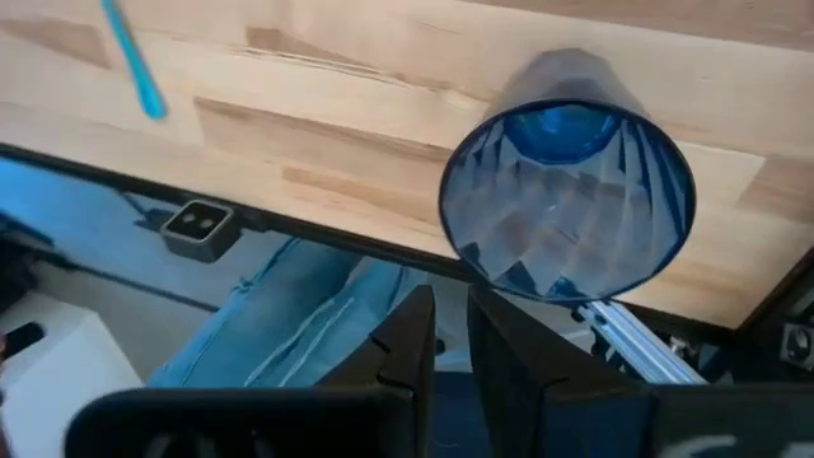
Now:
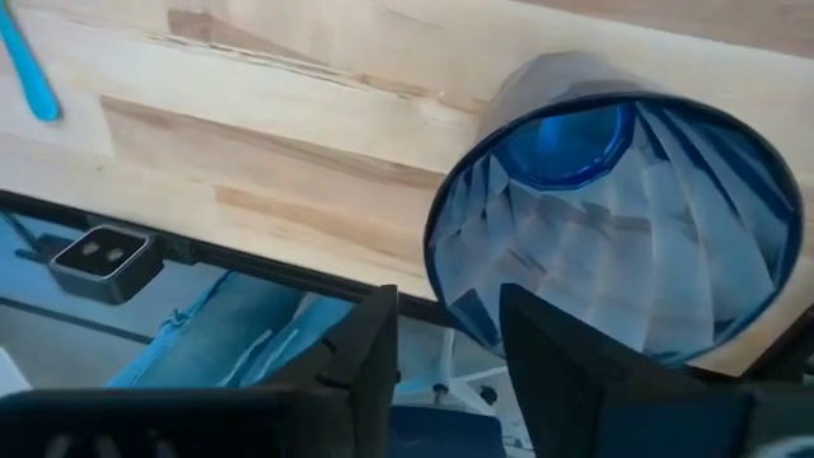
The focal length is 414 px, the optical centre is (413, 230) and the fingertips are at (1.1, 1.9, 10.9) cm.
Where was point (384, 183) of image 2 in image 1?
[418, 161]
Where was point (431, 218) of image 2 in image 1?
[442, 186]
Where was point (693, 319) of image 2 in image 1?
[640, 268]
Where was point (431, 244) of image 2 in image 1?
[444, 208]
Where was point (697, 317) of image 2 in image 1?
[643, 266]
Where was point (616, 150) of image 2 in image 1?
[608, 131]
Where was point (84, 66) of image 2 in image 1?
[182, 74]
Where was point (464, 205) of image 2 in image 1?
[473, 176]
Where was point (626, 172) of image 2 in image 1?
[614, 150]
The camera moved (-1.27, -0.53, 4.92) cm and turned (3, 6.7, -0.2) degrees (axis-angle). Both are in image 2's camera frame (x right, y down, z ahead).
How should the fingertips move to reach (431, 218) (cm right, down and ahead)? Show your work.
Same point in image 1: (442, 186)
Lens distortion: small
With the camera's turn undone = (442, 186) rotated by (-3, -6.7, 0.2) degrees = (394, 208)
Disparity in x = 394 − 431 = -37 px
Pixels from centre = 394 − 413 = -19 px
Depth = (focal length × move right − pixels from centre × move ahead) ÷ disparity = (414 × (-1.27) − (-19) × 4.92) ÷ (-37) = (-525.78 − (-93.48)) ÷ (-37) = -432.3 ÷ (-37) = 11.7 cm
Right of the camera = (x − centre x) × depth ÷ focal length = (431 − 413) × 11.7 ÷ 414 = 0.5 cm
Down from the camera = (y − centre y) × depth ÷ focal length = (218 − 230) × 11.7 ÷ 414 = -0.3 cm
From the fingertips = (right, down, depth) − fingertips = (0.5, -0.3, 11.7) − (1.1, 1.9, 10.9) = (-0.6, -2.2, 0.8) cm
Would closing now pinch that exact spot? no
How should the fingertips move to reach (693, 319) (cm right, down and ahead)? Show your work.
Same point in image 1: (640, 268)
Lens distortion: small
With the camera's turn undone = (640, 268) rotated by (-3, -6.7, 0.2) degrees = (582, 288)
Disparity in x = 582 − 693 = -111 px
Pixels from centre = 582 − 413 = 169 px
Depth = (focal length × move right − pixels from centre × move ahead) ÷ disparity = (414 × (-1.27) − 169 × 4.92) ÷ (-111) = (-525.78 − 831.48) ÷ (-111) = -1357.26 ÷ (-111) = 12.2 cm
Right of the camera = (x − centre x) × depth ÷ focal length = (693 − 413) × 12.2 ÷ 414 = 8.3 cm
Down from the camera = (y − centre y) × depth ÷ focal length = (319 − 230) × 12.2 ÷ 414 = 2.6 cm
From the fingertips = (right, down, depth) − fingertips = (8.3, 2.6, 12.2) − (1.1, 1.9, 10.9) = (7.2, 0.7, 1.3) cm
Would closing now pinch that exact spot? no
